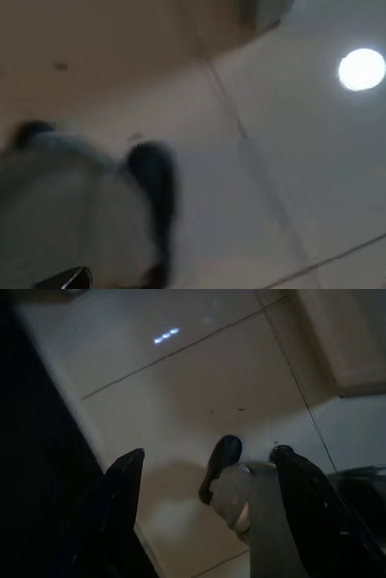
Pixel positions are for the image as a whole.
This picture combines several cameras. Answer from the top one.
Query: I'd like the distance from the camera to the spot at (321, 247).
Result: approximately 60.0 cm
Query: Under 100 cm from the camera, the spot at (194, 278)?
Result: yes
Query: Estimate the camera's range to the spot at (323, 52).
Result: approximately 59.0 cm
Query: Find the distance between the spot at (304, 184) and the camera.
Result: approximately 60.5 cm
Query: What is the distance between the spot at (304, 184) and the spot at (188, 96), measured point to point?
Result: approximately 17.6 cm
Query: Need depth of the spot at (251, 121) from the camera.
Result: approximately 61.5 cm
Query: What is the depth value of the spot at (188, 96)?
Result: approximately 62.7 cm
